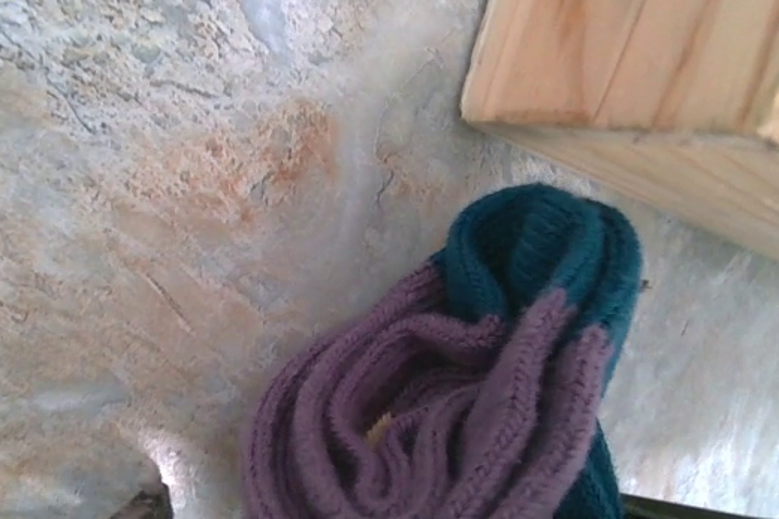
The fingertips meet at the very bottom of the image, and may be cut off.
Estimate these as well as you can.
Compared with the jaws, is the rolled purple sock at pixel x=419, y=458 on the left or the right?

Right.

